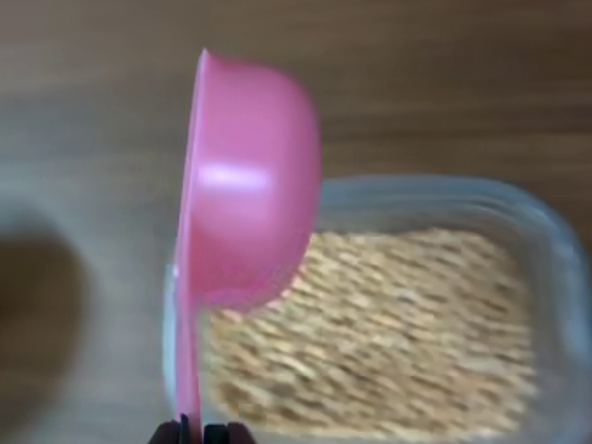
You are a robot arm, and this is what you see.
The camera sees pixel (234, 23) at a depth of 35.1 cm.
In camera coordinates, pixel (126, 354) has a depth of 31.2 cm.
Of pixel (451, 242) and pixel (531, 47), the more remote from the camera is pixel (531, 47).
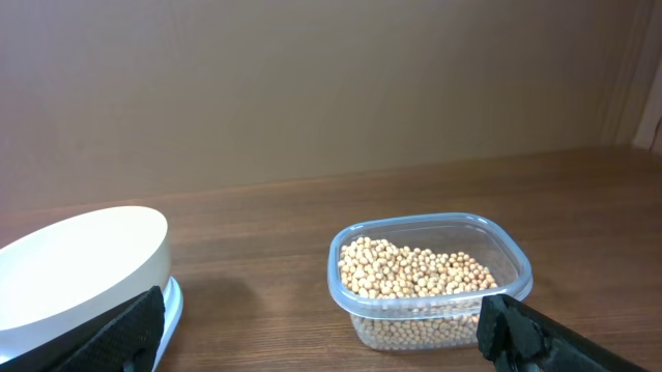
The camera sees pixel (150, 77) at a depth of 54.9 cm.
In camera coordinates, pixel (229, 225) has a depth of 51.5 cm.
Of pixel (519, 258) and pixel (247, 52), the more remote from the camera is pixel (247, 52).
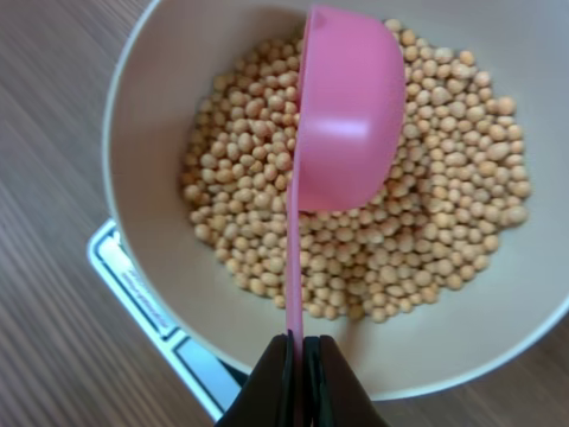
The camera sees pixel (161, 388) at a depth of 22.0 cm.
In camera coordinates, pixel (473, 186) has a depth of 15.9 cm.
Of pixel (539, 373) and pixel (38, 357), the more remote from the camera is pixel (38, 357).
